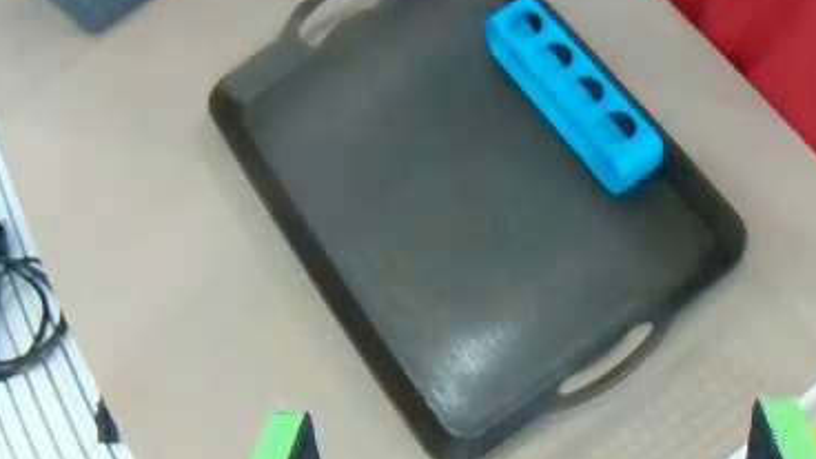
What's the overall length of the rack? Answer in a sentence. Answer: I'd guess 0.177 m.
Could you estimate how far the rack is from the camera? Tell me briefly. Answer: About 0.597 m.
